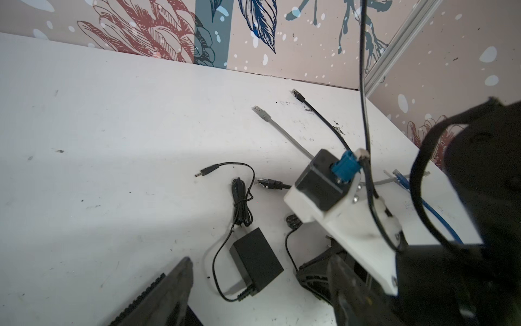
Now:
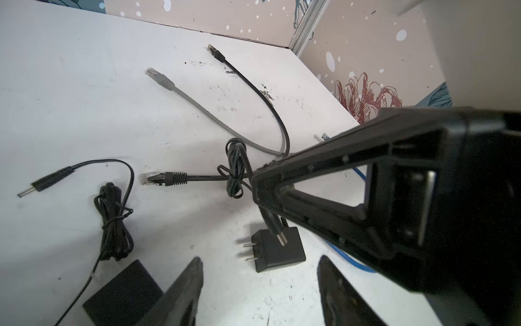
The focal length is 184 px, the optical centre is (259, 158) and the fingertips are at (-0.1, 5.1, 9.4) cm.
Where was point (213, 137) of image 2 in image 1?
[297, 159]
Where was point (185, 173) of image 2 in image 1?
[281, 182]
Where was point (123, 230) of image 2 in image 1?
[247, 208]
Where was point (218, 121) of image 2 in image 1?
[300, 147]
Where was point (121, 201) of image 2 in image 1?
[246, 190]
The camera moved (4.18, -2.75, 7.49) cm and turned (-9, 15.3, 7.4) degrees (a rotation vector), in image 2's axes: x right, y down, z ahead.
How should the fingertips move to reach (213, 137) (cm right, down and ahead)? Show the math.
Same point in image 1: (297, 159)
Lens distortion: small
Without the rotation = (297, 159) rotated by (9, -15.3, -7.4) degrees = (245, 128)
Parallax in x = 245 - 213 = 32 px
Pixels from centre = 245 - 259 = -14 px
Depth = (focal length × move right - pixels from centre × move ahead) / parallax = (184 × 4.18 - (-14) × 7.49) / 32 = (769.12 - (-104.86)) / 32 = 873.98 / 32 = 27.3 cm
Right of the camera ≈ -6.7 cm
Down from the camera ≈ -3.0 cm
Offset = (right, down, depth) - fingertips = (-6.7, -3.0, 27.3) - (-0.1, 5.1, 9.4) = (-6.6, -8.1, 17.9) cm
If I closed now, would that point be between the fingertips? no
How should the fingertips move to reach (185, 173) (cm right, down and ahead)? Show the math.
Same point in image 1: (281, 182)
Lens distortion: small
Without the rotation = (281, 182) rotated by (9, -15.3, -7.4) degrees = (233, 153)
Parallax in x = 233 - 185 = 48 px
Pixels from centre = 233 - 259 = -26 px
Depth = (focal length × move right - pixels from centre × move ahead) / parallax = (184 × 4.18 - (-26) × 7.49) / 48 = (769.12 - (-194.74)) / 48 = 963.86 / 48 = 20.1 cm
Right of the camera = (x - centre x) × depth / focal length = (185 - 259) × 20.1 / 184 = -8.1 cm
Down from the camera = (y - centre y) × depth / focal length = (173 - 158) × 20.1 / 184 = 1.6 cm
Offset = (right, down, depth) - fingertips = (-8.1, 1.6, 20.1) - (-0.1, 5.1, 9.4) = (-8.0, -3.5, 10.7) cm
If I closed now, would that point be between the fingertips? no
